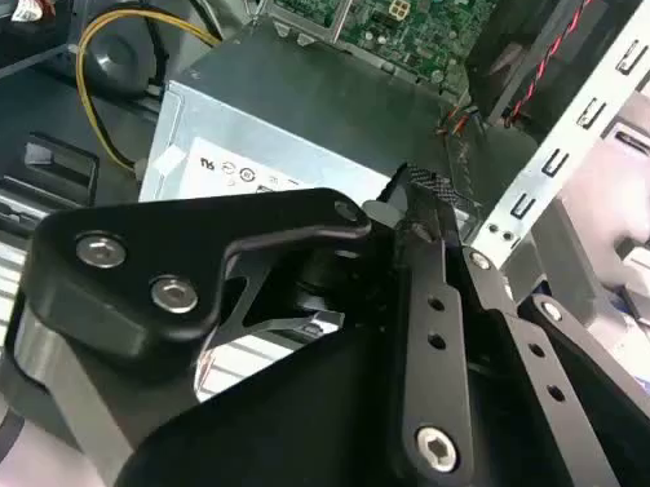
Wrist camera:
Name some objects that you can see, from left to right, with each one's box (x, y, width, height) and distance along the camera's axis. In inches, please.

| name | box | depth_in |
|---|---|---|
| yellow cable | [75, 8, 145, 164] | 11.3 |
| silver power supply unit | [141, 25, 395, 195] | 8.4 |

